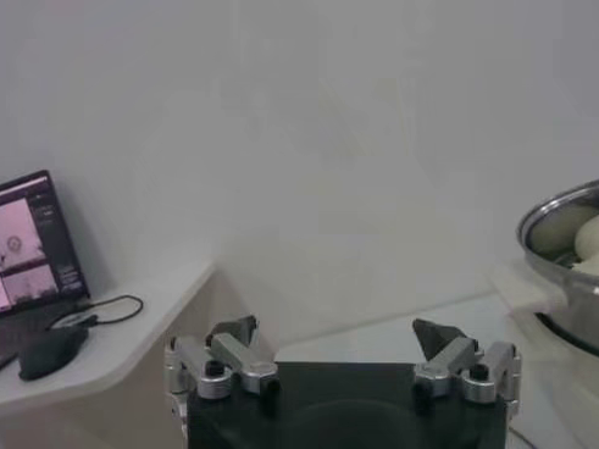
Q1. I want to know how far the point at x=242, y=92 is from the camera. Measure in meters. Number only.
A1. 0.700

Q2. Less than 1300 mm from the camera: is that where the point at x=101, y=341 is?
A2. yes

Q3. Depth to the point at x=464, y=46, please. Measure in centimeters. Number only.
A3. 62.8

